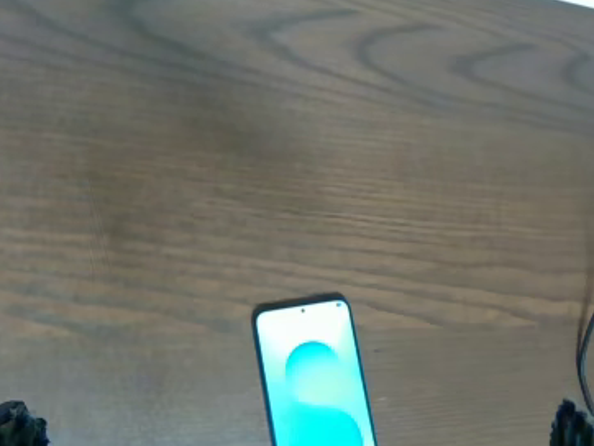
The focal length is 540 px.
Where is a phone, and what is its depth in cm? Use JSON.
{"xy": [319, 412], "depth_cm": 37.6}
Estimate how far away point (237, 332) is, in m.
0.379
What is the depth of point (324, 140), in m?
0.439
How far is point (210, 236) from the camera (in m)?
0.389
